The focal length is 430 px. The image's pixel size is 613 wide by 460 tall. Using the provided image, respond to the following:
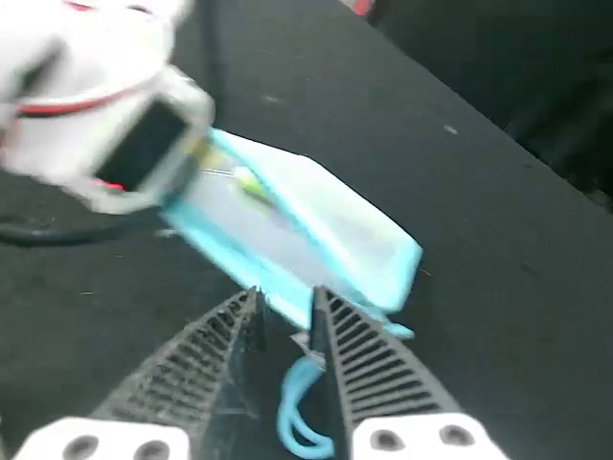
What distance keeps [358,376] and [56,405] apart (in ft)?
0.74

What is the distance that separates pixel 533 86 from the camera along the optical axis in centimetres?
65.9

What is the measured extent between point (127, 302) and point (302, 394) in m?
0.13

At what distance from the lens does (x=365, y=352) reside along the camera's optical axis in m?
0.10

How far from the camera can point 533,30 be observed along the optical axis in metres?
0.62

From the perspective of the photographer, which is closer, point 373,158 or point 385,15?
point 373,158

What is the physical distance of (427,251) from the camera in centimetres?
34.2

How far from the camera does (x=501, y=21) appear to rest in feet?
2.12

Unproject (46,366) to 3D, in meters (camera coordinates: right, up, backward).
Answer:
(-0.149, -0.083, -0.256)

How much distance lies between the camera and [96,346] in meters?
0.27

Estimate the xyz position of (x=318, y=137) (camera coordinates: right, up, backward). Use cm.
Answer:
(1.6, 8.0, -39.3)

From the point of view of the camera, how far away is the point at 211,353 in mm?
96

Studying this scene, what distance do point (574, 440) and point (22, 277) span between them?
373mm

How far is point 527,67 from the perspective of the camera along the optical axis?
25.61 inches

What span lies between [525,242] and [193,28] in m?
0.38

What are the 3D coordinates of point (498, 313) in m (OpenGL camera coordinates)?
(0.146, -0.065, -0.322)

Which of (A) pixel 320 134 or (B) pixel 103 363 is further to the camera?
(A) pixel 320 134

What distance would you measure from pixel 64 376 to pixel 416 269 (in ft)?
0.80

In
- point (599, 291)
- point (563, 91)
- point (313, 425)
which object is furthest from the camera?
point (563, 91)

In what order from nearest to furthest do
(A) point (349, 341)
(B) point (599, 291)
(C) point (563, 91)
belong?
(A) point (349, 341), (B) point (599, 291), (C) point (563, 91)

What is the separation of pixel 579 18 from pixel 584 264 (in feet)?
1.31

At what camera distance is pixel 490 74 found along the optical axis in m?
0.69

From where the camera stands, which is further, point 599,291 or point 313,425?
point 599,291
